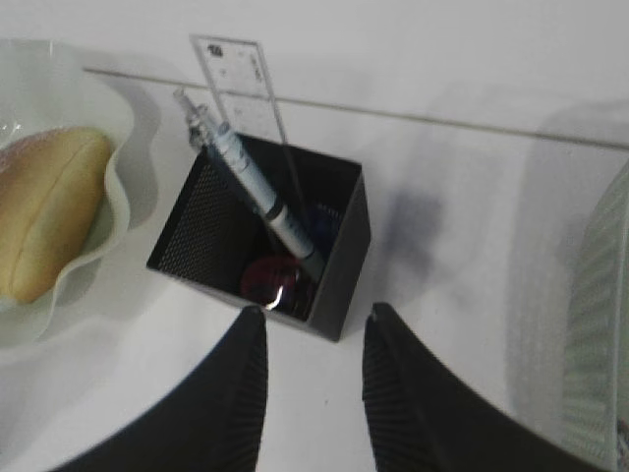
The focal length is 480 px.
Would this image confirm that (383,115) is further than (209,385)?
Yes

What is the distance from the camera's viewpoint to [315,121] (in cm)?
33.8

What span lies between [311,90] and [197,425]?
30.0cm

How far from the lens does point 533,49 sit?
33.0 centimetres

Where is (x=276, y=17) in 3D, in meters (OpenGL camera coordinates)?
(-0.030, 0.153, -0.371)

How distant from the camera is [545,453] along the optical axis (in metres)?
0.062

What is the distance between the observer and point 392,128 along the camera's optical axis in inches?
12.86

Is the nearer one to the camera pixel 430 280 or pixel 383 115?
pixel 430 280

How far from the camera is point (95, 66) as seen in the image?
380 millimetres

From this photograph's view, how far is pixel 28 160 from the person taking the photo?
285 mm

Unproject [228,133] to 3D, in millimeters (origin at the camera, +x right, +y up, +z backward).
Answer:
(-36, 34, -198)

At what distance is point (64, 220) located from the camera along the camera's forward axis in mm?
289

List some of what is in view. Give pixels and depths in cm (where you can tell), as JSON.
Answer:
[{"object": "slim translucent pen", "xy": [251, 181], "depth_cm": 21.0}, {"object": "flat clear ruler", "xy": [243, 84]}]

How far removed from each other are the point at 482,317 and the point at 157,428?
0.786ft

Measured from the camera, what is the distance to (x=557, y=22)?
33.4cm

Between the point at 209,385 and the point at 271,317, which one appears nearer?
the point at 209,385

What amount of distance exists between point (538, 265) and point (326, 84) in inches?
7.24

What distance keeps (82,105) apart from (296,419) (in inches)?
9.61
